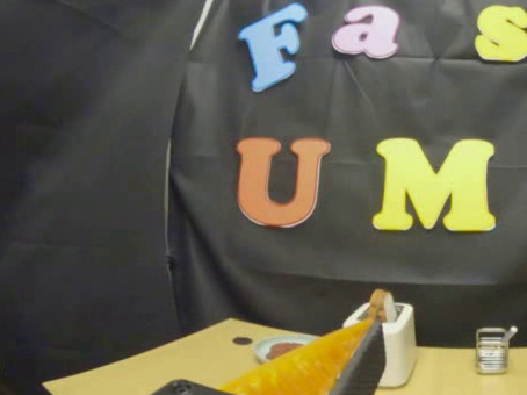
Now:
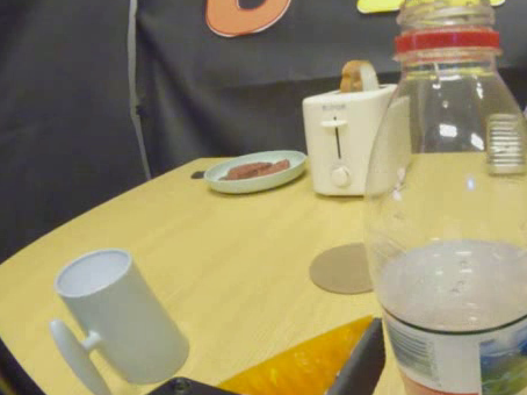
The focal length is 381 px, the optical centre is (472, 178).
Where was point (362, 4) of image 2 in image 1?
[377, 220]
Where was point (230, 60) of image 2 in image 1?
[260, 244]
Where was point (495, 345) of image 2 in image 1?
out of view
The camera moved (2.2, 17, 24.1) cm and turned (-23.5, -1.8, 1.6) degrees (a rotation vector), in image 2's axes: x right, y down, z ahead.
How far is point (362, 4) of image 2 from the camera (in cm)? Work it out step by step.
Same point in image 1: (377, 220)
Lens distortion: too large to triangulate
Depth by eye ≈ 76.5 cm
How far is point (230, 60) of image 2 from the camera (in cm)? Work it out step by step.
Same point in image 1: (260, 244)
Lens distortion: too large to triangulate
Depth by eye ≈ 79.8 cm
